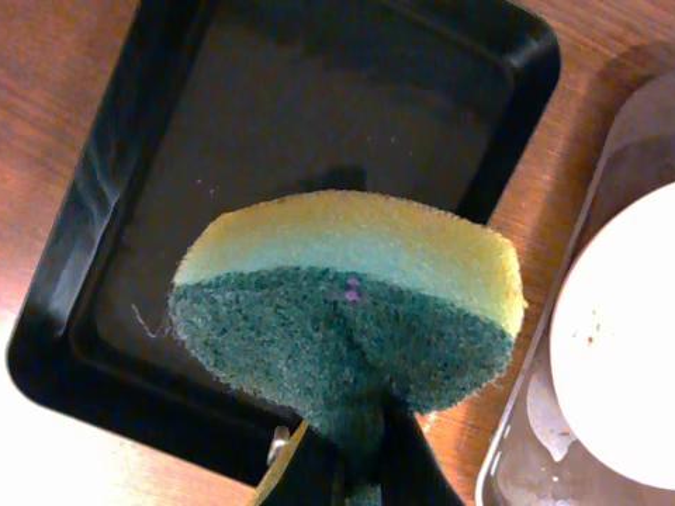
The distance from the camera to point x=387, y=180 is 25.7 centimeters.
Between point x=636, y=416 and point x=27, y=333, the one that comes first in depth is point x=27, y=333.
Looking at point x=239, y=246 and point x=647, y=241, the camera sits closer to point x=239, y=246.
The estimated distance from point x=27, y=333 to point x=536, y=245 is 27.6 centimeters.
The camera is separated from point x=536, y=245 by 26.2 centimeters.
The camera is separated from point x=445, y=243 by 7.0 centimeters.
As the crow flies, point x=445, y=243 to point x=387, y=180 is 19.2 centimeters.
The distance from point x=647, y=241 to point x=636, y=416 is 11.2 centimeters.
